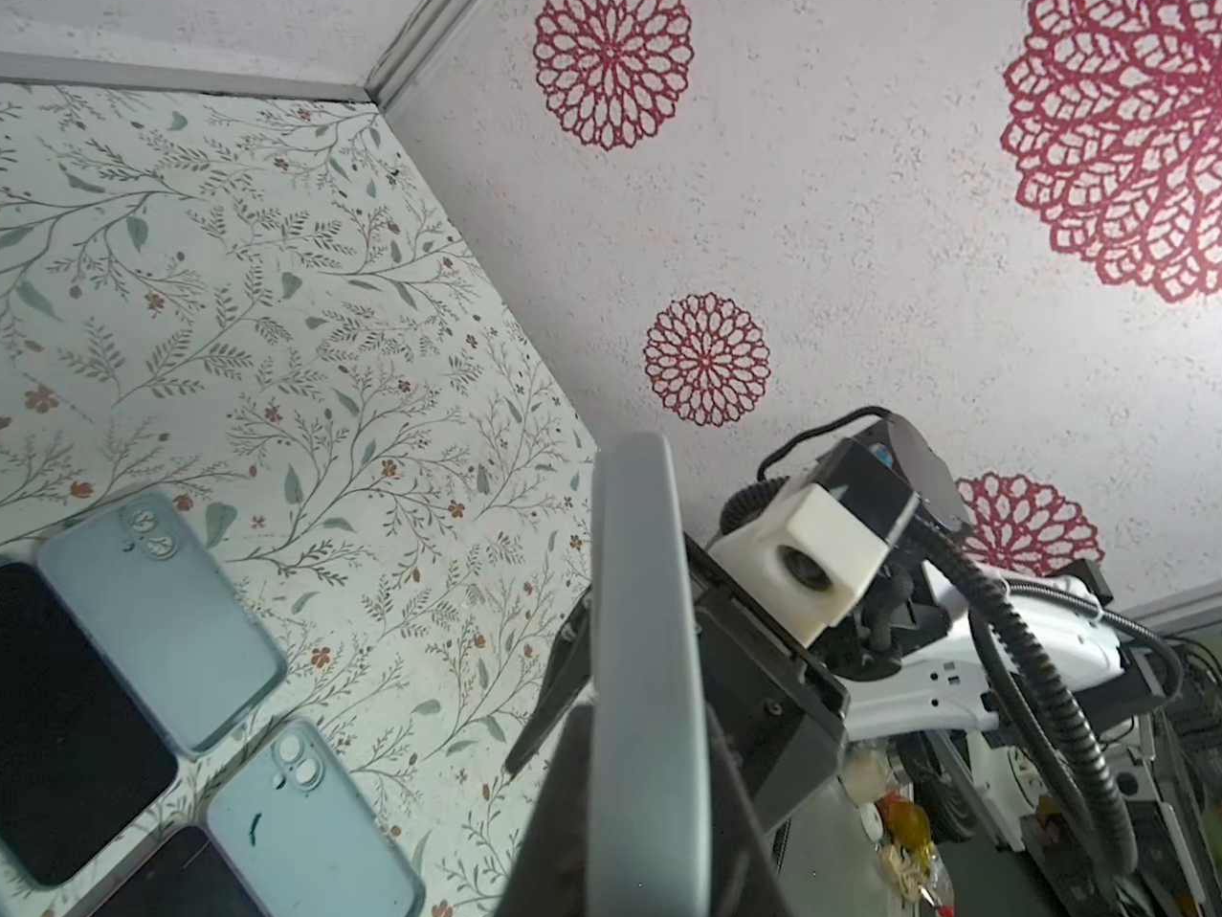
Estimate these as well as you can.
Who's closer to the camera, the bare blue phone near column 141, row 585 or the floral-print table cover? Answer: bare blue phone
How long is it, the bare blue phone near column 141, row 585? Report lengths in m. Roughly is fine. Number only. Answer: 0.14
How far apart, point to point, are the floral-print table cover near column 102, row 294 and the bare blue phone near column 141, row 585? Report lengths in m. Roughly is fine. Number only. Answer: 0.20
